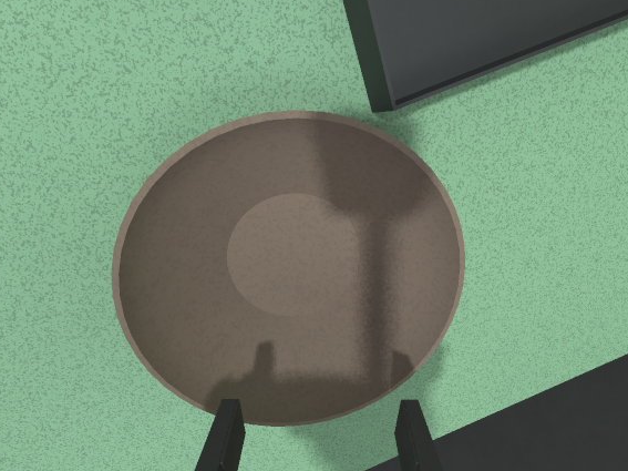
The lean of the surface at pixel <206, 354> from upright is 37 deg.
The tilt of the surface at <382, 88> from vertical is 1 deg.
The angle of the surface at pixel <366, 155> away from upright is 35 deg.
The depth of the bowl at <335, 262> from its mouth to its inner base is 4.3 cm.
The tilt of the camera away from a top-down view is 20 deg.
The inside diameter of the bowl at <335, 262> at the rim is 13.7 cm.
